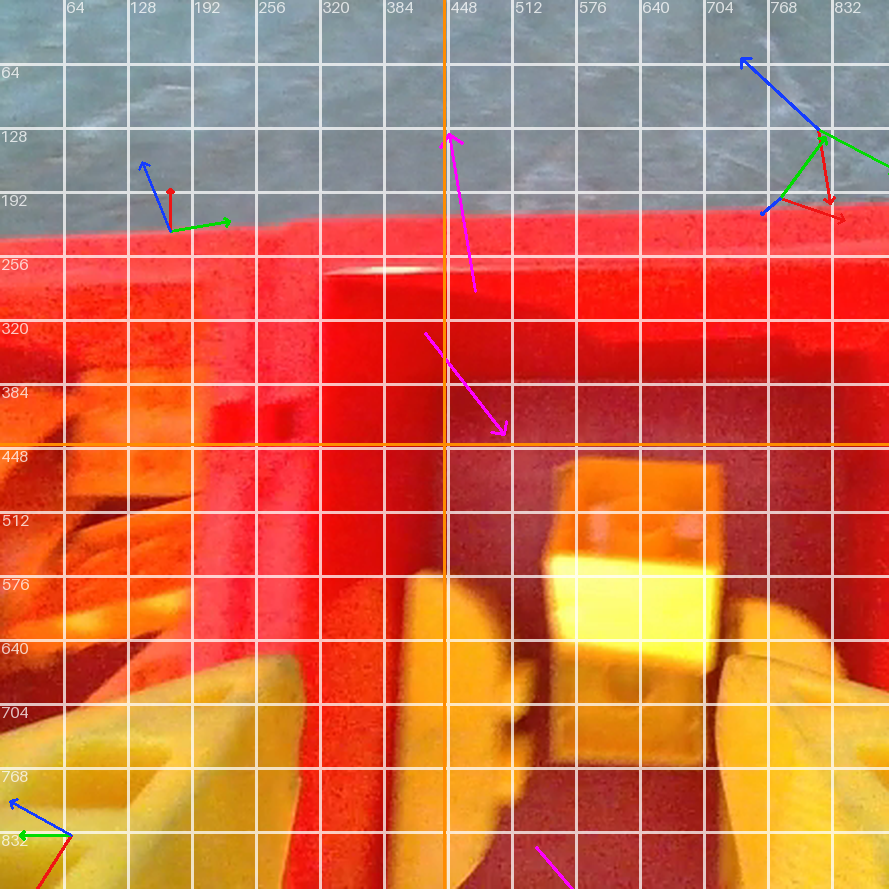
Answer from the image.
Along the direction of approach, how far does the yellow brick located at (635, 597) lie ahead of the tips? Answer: Around 4.8 cm.
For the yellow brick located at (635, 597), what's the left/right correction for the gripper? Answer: 2.3 cm to the right.
